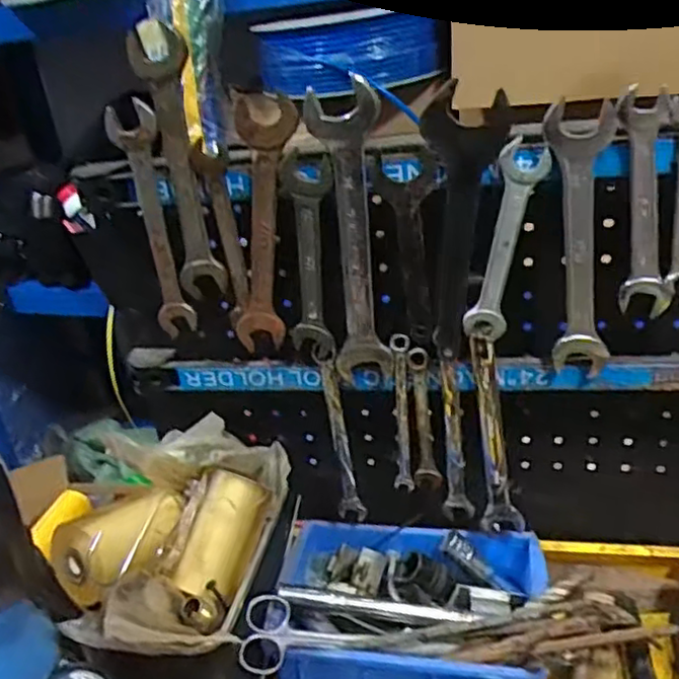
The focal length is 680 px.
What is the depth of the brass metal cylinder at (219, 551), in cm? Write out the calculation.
Edges: (240, 475), (193, 629)
True size parallel to the image plane ≈ 11.1 cm
Size in the image = √((240 − 193)² + (629 − 475)²) = 161 px
Depth = focal length × true size ÷ size in the image = 680 × 11.1 ÷ 161 = 46.9 cm
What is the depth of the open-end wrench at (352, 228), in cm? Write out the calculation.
Edges: (350, 74), (362, 365)
True size parallel to the image plane ≈ 19.1 cm
Size in the image = √((362 − 350)² + (365 − 74)²) = 291 px
Depth = focal length × true size ÷ size in the image = 680 × 19.1 ÷ 291 = 44.6 cm
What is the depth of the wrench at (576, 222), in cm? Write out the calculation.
Edges: (558, 101), (558, 370)
True size parallel to the image plane ≈ 16.6 cm
Size in the image = 370 − 101 = 269 px
Depth = focal length × true size ÷ size in the image = 680 × 16.6 ÷ 269 = 42.0 cm
